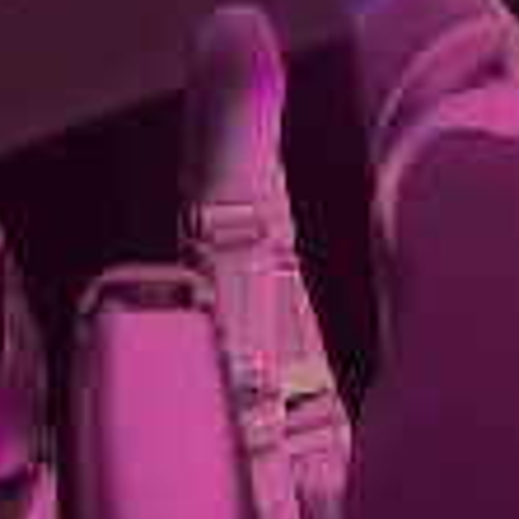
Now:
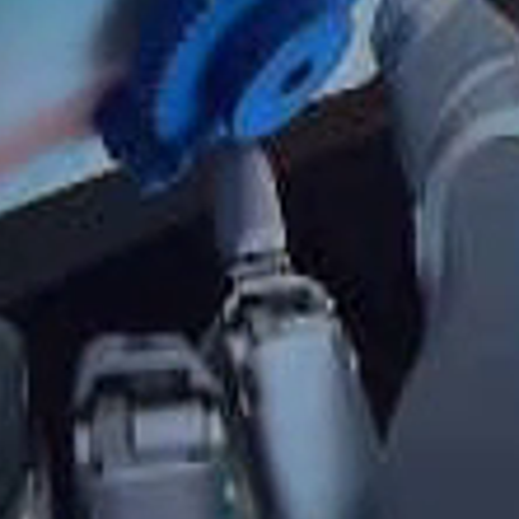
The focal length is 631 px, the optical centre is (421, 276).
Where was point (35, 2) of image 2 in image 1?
out of view
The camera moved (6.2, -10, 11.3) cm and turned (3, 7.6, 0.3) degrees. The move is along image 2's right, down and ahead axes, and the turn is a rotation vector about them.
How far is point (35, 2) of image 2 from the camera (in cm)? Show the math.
In image 1: out of view, so can't triangulate
Depth ≈ 9.7 cm
